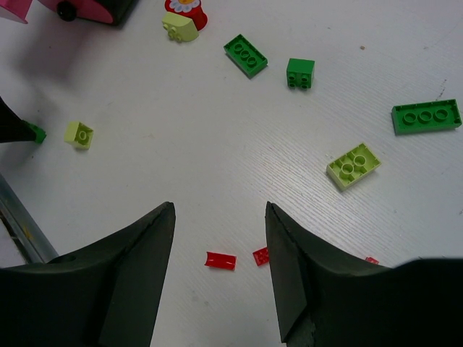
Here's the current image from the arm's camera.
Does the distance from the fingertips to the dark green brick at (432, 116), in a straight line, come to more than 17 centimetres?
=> yes
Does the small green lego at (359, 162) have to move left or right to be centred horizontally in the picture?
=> left
